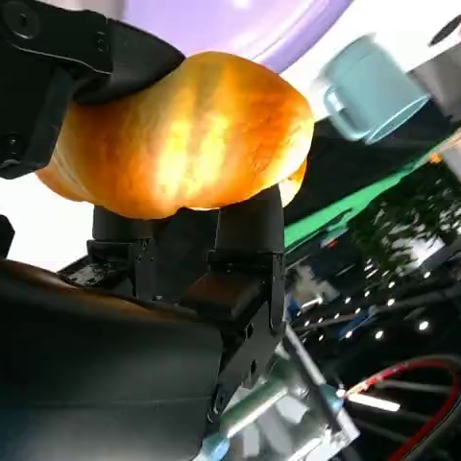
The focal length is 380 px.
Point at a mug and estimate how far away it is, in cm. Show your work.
Location: (376, 95)
Edges: (334, 125), (396, 64)
Span in the image = √((396 - 334)² + (125 - 64)²) = 87 px
True span ≈ 9.1 cm
Distance = focal length · true span / span in the image = 380 · 9.1 / 87 = 39.7 cm
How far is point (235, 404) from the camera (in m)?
1.143
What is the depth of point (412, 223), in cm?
396.3
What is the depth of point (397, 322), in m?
5.107
